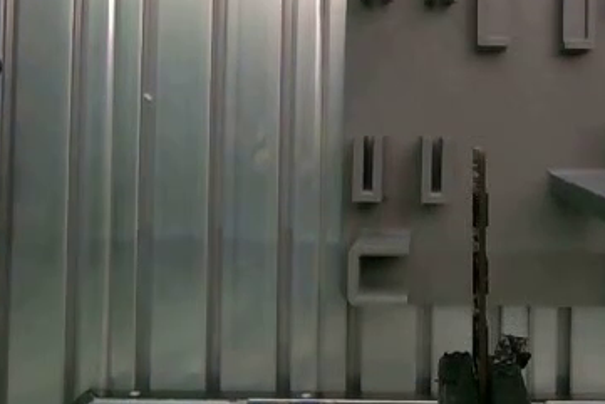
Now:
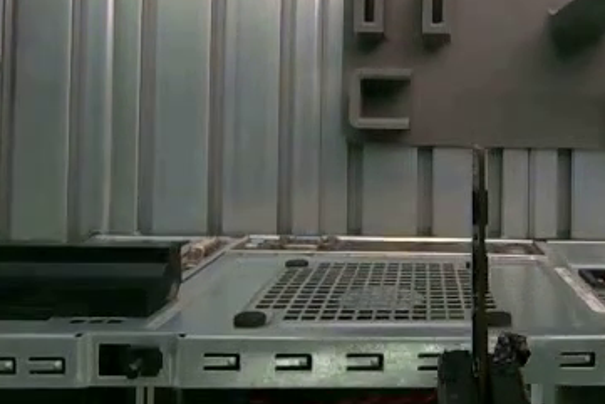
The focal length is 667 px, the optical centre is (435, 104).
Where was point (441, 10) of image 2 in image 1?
[440, 176]
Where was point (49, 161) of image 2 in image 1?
[46, 318]
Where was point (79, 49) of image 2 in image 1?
[76, 204]
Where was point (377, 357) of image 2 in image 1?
out of view
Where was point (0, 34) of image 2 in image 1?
out of view
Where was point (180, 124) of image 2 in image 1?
[177, 281]
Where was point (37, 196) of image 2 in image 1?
[34, 353]
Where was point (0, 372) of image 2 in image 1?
out of view
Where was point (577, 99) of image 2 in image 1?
[577, 256]
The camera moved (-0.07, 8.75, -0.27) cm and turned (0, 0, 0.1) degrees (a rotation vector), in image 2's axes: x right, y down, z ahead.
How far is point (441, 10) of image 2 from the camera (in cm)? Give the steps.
In image 1: (440, 176)
Lens distortion: small
Corrected for the turn = (440, 176) rotated by (0, 0, -0.1) degrees = (440, 176)
Shift in y = 176 - 10 = 166 px
Pixels from centre = 176 - 104 = 72 px
Depth = (focal length × move down - pixels from centre × move ahead) / shift = (667 × 8.75 - 72 × (-0.27)) / 166 = (5836.25 - (-19.44)) / 166 = 5855.69 / 166 = 35.3 cm
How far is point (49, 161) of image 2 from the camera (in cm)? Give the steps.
In image 1: (46, 318)
Lens distortion: small
Corrected for the turn = (46, 318) rotated by (0, 0, -0.1) degrees = (46, 319)
Shift in y = 319 - 161 = 158 px
Pixels from centre = 319 - 104 = 215 px
Depth = (focal length × move down - pixels from centre × move ahead) / shift = (667 × 8.75 - 215 × (-0.27)) / 158 = (5836.25 - (-58.05)) / 158 = 5894.3 / 158 = 37.3 cm
